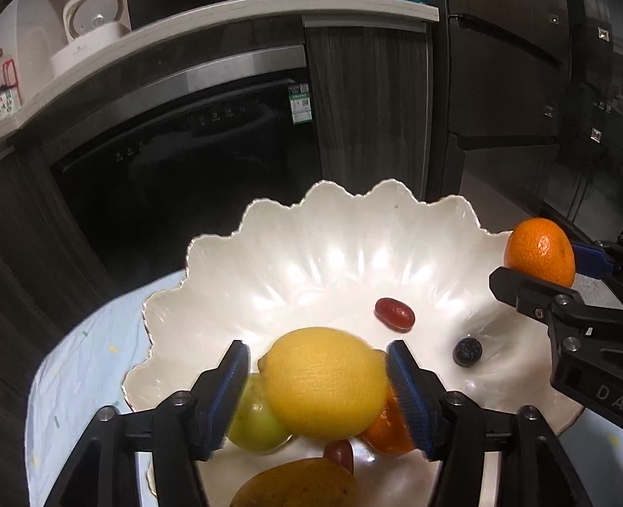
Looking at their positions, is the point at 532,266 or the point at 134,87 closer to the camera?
the point at 532,266

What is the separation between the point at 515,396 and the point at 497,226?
941 mm

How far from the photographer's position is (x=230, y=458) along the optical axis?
127mm

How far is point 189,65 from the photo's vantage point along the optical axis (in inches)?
15.18

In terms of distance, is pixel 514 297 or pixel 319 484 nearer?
pixel 319 484

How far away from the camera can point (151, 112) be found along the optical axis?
0.408 meters

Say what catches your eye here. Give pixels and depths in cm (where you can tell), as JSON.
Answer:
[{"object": "green fruit", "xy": [254, 423], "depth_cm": 11.9}, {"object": "brown fruit", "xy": [292, 505], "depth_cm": 7.2}, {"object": "blueberry", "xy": [468, 352], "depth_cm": 15.8}, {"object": "light blue cloth", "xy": [81, 374]}, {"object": "red date", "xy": [394, 313], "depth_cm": 18.9}, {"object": "white scalloped bowl", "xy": [343, 240], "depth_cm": 24.6}]

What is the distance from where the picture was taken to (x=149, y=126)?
424 millimetres

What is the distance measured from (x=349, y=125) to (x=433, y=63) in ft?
0.987

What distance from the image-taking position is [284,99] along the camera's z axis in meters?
0.496

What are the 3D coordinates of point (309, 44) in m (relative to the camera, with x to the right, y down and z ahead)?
(-0.007, -0.426, 0.437)

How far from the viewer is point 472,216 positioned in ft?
0.642

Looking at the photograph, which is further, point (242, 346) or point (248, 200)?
point (248, 200)

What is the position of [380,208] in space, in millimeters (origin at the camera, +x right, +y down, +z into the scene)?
(62, -41, 240)

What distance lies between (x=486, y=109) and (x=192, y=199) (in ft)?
2.529

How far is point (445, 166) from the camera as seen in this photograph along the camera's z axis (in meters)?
0.671

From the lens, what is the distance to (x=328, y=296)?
23.0 centimetres

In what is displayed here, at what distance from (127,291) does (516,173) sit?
1.247 meters
